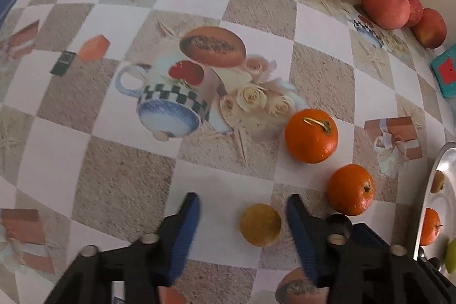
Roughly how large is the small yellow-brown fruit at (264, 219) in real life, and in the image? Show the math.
True span ≈ 2.5 cm
Edge pixels: (247, 241), (274, 208)
Span in pixels = √((274 − 247)² + (241 − 208)²) = 43 px
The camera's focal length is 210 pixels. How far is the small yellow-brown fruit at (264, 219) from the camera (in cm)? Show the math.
Depth = focal length × true span ÷ span in pixels = 210 × 2.5 ÷ 43 = 12.2 cm
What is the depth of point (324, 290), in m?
0.128
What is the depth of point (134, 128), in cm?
13.1
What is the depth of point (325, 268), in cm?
6.6
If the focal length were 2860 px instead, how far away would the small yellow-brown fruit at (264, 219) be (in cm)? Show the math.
Depth = focal length × true span ÷ span in pixels = 2860 × 2.5 ÷ 43 = 166.3 cm
